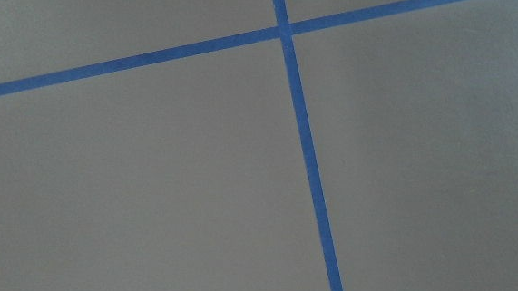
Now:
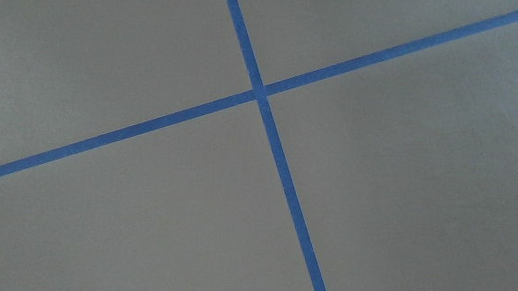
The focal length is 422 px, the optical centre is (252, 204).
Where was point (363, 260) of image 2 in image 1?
[375, 219]
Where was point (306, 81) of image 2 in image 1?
[335, 22]
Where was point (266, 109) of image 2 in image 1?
[289, 48]
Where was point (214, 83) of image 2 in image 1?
[236, 16]
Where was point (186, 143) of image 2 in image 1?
[200, 78]
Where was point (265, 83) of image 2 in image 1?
[291, 21]
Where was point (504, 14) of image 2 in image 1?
out of view
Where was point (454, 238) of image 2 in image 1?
[473, 205]
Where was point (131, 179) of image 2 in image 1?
[137, 112]
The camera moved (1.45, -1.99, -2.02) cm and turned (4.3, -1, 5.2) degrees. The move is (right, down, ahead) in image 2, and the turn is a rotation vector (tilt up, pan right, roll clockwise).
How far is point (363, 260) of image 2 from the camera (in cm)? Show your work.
Same point in image 1: (375, 219)
Lens distortion: small
With the camera's turn undone = (375, 219) rotated by (-4.3, 1, -5.2) degrees = (386, 239)
Shift in x = 386 − 363 = 23 px
Pixels from centre = 386 − 252 = 134 px
Depth = (focal length × move right − pixels from centre × move ahead) / shift = (422 × 1.45 − 134 × (-2.02)) / 23 = (611.9 − (-270.68)) / 23 = 882.58 / 23 = 38.4 cm
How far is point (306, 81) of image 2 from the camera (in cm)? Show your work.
Same point in image 1: (335, 22)
Lens distortion: small
With the camera's turn undone = (335, 22) rotated by (-4.3, 1, -5.2) degrees = (325, 51)
Shift in y = 51 − 81 = -30 px
Pixels from centre = 51 − 204 = -153 px
Depth = (focal length × move down − pixels from centre × move ahead) / shift = (422 × (-1.99) − (-153) × (-2.02)) / (-30) = (-839.78 − 309.06) / (-30) = -1148.84 / (-30) = 38.3 cm
